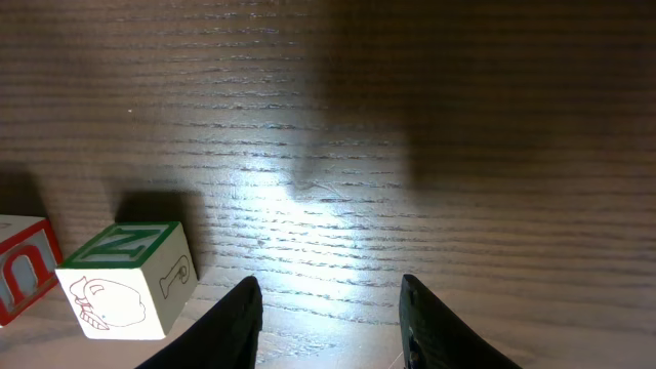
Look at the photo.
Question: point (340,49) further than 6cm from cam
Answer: Yep.

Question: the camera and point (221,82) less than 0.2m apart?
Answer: Yep.

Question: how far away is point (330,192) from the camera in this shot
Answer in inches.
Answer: Around 5in.

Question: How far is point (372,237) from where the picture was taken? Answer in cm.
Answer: Around 12cm.

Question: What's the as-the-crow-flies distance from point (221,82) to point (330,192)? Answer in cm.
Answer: Around 5cm.

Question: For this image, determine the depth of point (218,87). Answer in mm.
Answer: Around 105mm.

